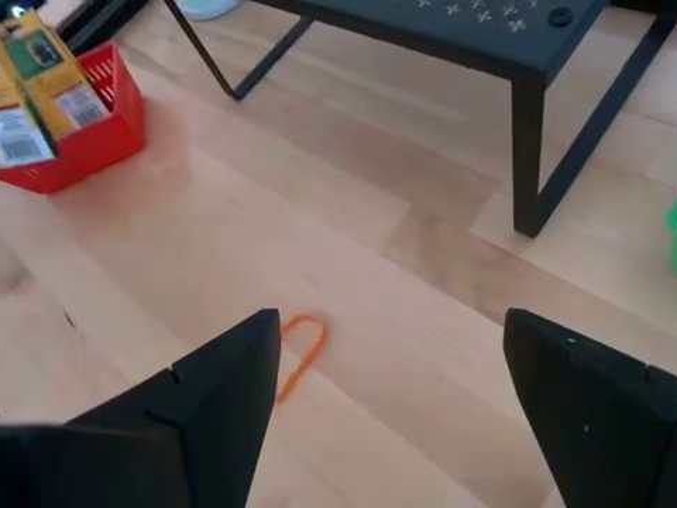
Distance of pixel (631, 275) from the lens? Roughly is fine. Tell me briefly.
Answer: The photo places pixel (631, 275) at a depth of 280 millimetres.
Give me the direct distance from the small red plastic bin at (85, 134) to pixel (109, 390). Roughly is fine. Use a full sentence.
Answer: As the crow flies, the small red plastic bin at (85, 134) to pixel (109, 390) is 240 millimetres.
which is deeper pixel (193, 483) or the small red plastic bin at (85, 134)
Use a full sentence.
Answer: As for pixel (193, 483) and the small red plastic bin at (85, 134), the farther away is the small red plastic bin at (85, 134).
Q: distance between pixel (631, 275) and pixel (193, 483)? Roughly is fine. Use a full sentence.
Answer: The segment joining pixel (631, 275) and pixel (193, 483) has a length of 299 millimetres.
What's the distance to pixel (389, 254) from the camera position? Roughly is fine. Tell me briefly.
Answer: The depth of pixel (389, 254) is 338 millimetres.
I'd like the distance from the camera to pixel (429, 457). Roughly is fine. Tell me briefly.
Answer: The distance between the lens and pixel (429, 457) is 271 millimetres.
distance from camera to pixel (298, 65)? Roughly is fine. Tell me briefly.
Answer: Looking through the camera, pixel (298, 65) is about 461 millimetres away.
